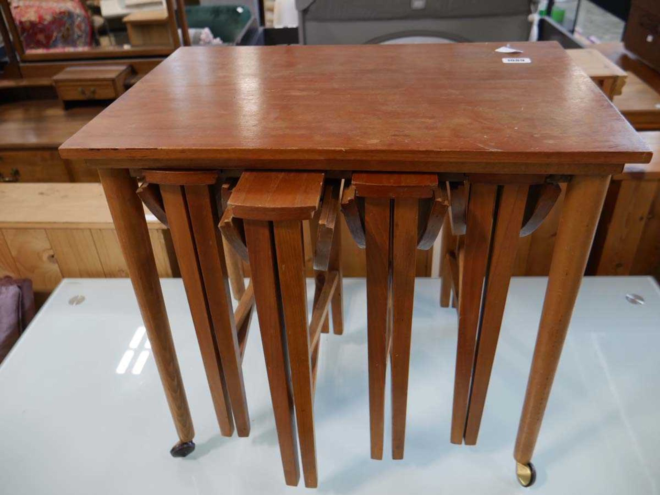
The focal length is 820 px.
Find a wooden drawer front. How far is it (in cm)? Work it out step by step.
Location: (86, 90)
Opposite edges: (57, 90), (116, 90)
Apparent size = 116 - 57 = 59 px
True size ≈ 15.6 cm
Distance = focal length · true size / apparent size = 820 · 15.6 / 59 = 216.8 cm
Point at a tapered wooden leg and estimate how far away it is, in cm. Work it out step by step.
Location: (559, 300)
Opposite edges: (519, 462), (591, 175)
Apparent size = √((591 - 519)² + (462 - 175)²) = 296 px
True size ≈ 37.3 cm
Distance = focal length · true size / apparent size = 820 · 37.3 / 296 = 103.3 cm
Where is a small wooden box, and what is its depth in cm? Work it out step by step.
Location: (91, 82)
Opposite edges: (55, 86), (125, 78)
Apparent size = √((125 - 55)² + (86 - 78)²) = 70 px
True size ≈ 18.8 cm
Distance = focal length · true size / apparent size = 820 · 18.8 / 70 = 220.2 cm
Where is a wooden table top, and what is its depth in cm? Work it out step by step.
Location: (365, 109)
Opposite edges: (60, 148), (614, 109)
Apparent size = √((614 - 60)² + (148 - 109)²) = 555 px
True size ≈ 71.3 cm
Distance = focal length · true size / apparent size = 820 · 71.3 / 555 = 105.3 cm
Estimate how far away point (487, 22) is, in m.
1.811
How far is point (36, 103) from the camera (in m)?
2.333
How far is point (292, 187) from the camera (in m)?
0.964
